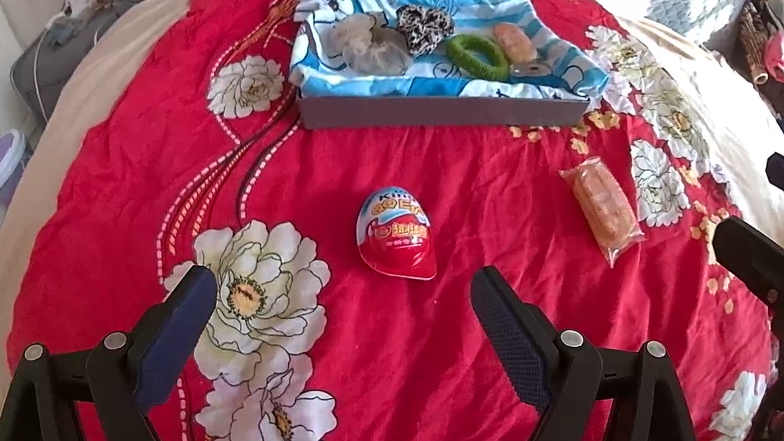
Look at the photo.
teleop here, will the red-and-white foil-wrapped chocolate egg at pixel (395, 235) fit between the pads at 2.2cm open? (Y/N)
N
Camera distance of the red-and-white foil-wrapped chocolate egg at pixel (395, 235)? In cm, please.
Approx. 21.4cm
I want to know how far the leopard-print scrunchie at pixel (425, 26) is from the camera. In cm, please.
Approx. 36.3cm
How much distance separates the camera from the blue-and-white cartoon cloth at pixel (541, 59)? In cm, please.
Approx. 32.9cm
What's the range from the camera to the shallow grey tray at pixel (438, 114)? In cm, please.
Approx. 30.3cm
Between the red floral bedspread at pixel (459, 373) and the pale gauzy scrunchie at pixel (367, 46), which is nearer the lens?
The red floral bedspread
